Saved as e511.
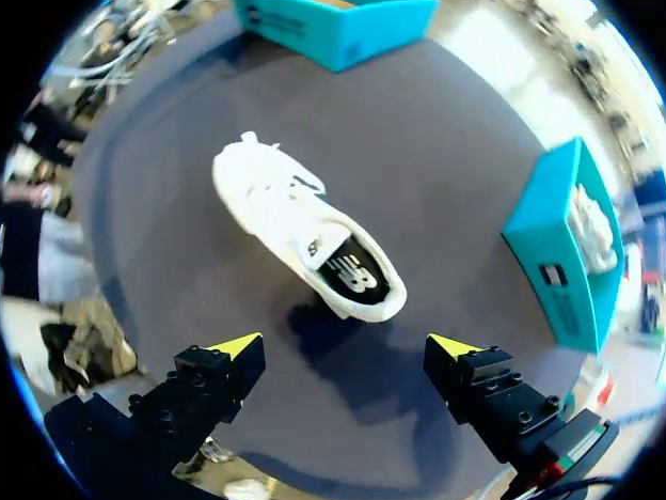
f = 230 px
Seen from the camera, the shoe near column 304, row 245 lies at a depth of 208 millimeters.
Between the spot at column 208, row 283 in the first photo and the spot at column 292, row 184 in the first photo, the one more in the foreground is the spot at column 292, row 184 in the first photo.
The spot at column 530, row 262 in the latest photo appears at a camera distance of 275 millimeters.
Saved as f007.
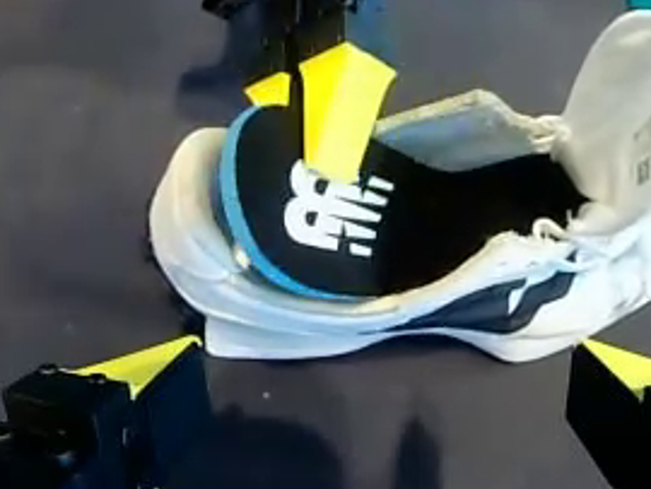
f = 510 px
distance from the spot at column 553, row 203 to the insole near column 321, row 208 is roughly 102 millimeters
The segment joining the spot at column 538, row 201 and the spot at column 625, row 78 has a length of 65 millimeters.
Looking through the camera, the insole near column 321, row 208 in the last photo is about 157 millimeters away.
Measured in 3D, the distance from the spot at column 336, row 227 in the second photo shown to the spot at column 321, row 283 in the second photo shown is 18 millimeters.
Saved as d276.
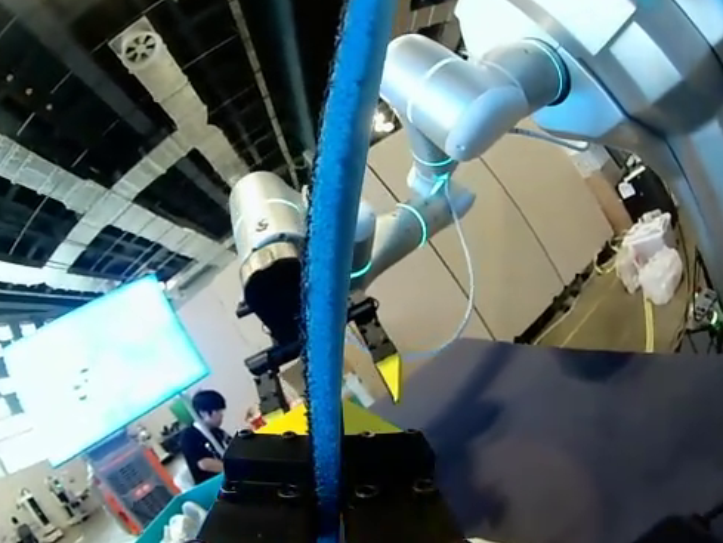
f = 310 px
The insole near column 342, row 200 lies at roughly 51 millimeters from the camera.
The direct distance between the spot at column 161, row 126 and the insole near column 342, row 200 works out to 5710 millimeters.
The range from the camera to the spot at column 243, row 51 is 3888 millimeters.
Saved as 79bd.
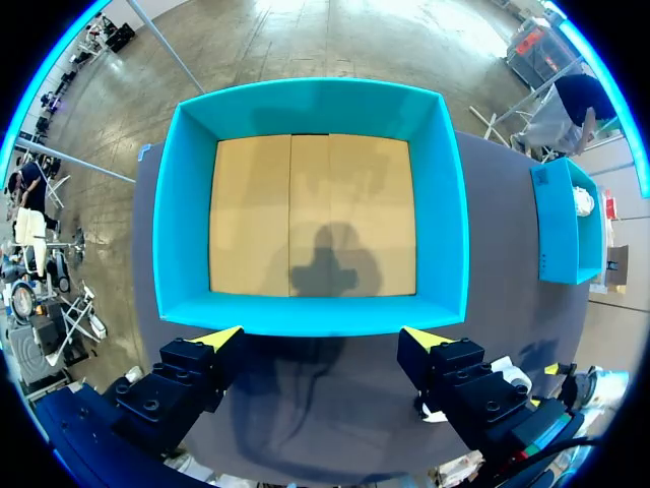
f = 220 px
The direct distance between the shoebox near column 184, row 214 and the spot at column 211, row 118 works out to 158 millimeters.
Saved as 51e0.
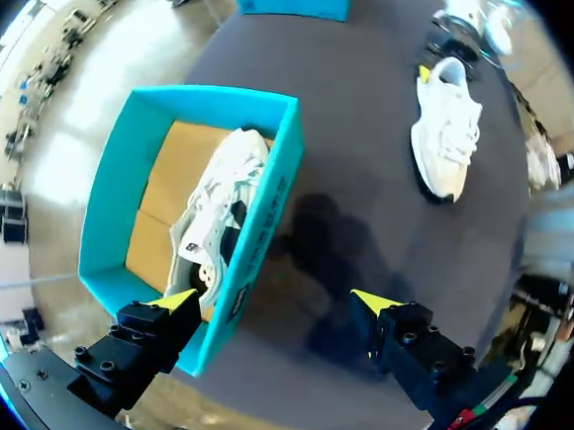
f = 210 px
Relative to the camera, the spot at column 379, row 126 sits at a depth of 332 millimeters.
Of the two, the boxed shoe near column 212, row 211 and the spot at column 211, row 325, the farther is the boxed shoe near column 212, row 211.
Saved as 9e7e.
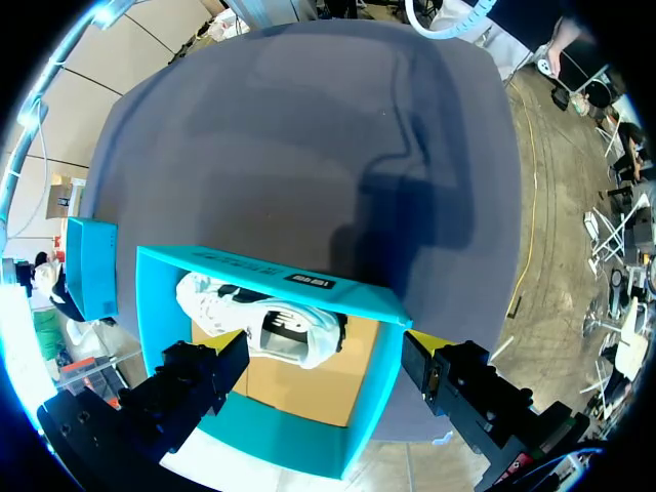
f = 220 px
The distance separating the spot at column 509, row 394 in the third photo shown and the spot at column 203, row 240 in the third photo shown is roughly 8277 millimeters.
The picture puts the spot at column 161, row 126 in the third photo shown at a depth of 4038 millimeters.
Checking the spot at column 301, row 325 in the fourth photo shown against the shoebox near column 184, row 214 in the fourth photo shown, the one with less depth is the spot at column 301, row 325 in the fourth photo shown.
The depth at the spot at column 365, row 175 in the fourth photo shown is 341 millimeters.
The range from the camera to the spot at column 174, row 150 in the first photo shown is 302 millimeters.
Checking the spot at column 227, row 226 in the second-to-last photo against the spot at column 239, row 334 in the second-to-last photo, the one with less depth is the spot at column 227, row 226 in the second-to-last photo.
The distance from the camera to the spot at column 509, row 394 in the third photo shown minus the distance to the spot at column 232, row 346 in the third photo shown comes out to -1835 millimeters.
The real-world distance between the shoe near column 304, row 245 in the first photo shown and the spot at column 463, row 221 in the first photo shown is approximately 254 millimeters.
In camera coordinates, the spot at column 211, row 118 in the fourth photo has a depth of 261 millimeters.
